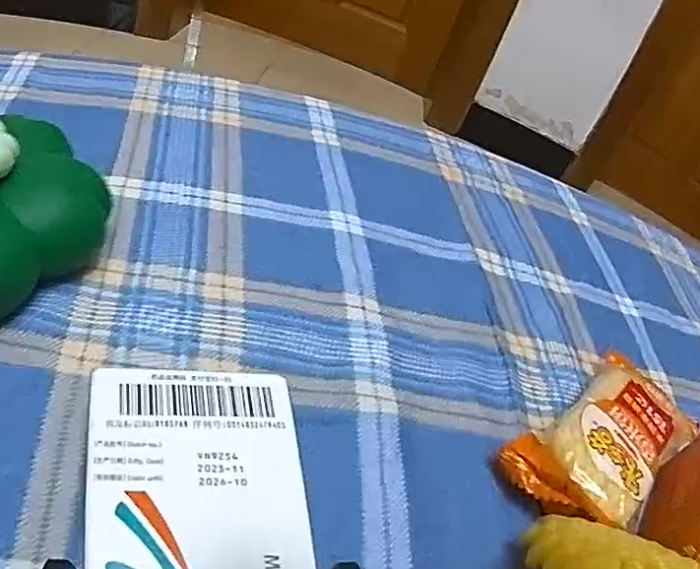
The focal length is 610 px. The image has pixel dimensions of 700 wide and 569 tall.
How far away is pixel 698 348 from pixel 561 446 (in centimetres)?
17.6

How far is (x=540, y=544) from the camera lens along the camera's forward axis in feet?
0.47

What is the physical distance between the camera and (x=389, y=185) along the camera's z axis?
0.907 feet

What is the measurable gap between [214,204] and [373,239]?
6.3 cm

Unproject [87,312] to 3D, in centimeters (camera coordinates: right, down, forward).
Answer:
(-7.7, 0.7, 16.7)

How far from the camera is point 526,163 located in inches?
70.94

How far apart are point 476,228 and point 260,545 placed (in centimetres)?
19.5

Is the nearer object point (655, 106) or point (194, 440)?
point (194, 440)

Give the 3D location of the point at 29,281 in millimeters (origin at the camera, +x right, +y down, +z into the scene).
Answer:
(-90, -4, 155)

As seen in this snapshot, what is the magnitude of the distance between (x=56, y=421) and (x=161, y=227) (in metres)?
0.09

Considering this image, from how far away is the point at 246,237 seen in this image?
0.708ft

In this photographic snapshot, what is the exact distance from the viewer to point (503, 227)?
0.946 feet

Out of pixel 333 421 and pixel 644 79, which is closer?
pixel 333 421

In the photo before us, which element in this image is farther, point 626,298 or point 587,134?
point 587,134

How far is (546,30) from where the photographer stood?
152.0cm

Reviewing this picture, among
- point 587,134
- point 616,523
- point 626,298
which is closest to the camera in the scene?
point 616,523

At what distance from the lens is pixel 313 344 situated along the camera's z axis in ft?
0.62

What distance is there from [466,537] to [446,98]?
1.69 meters

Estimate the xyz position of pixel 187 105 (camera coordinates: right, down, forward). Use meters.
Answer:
(-0.072, -0.087, 0.274)

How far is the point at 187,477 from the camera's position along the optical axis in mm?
123

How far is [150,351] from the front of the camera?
164 mm

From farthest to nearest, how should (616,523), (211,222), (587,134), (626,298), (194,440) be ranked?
(587,134) → (626,298) → (211,222) → (616,523) → (194,440)

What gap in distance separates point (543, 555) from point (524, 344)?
0.10 metres
